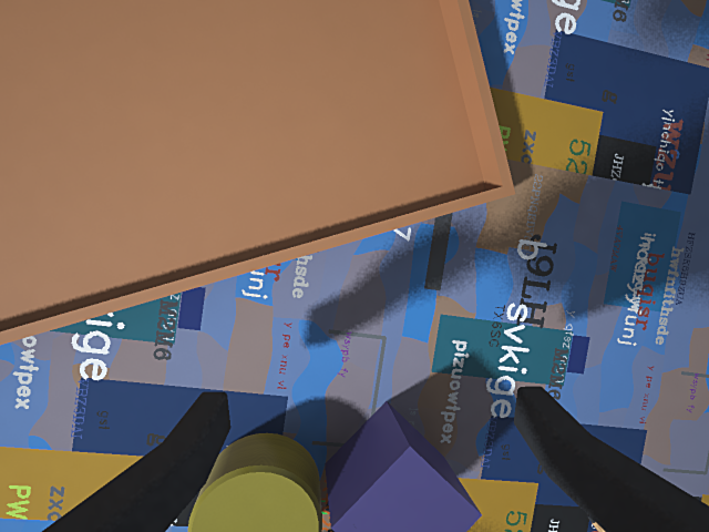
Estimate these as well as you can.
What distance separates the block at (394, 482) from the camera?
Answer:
4.5 inches.
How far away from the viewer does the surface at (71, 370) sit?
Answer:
5.1 inches.
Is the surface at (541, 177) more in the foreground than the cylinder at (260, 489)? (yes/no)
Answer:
No.
